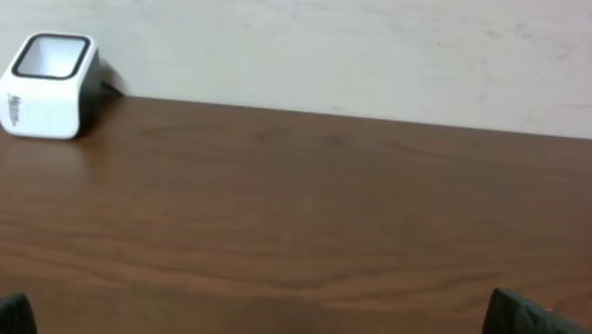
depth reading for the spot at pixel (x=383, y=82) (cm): 59.2
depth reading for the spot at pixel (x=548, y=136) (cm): 63.1
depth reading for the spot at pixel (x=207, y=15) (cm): 54.0
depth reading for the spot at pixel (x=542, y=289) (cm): 36.3
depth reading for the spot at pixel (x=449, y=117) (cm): 62.0
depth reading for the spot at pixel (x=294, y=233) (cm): 37.9
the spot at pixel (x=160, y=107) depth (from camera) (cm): 55.9
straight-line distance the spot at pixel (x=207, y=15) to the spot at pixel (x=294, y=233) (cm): 31.0
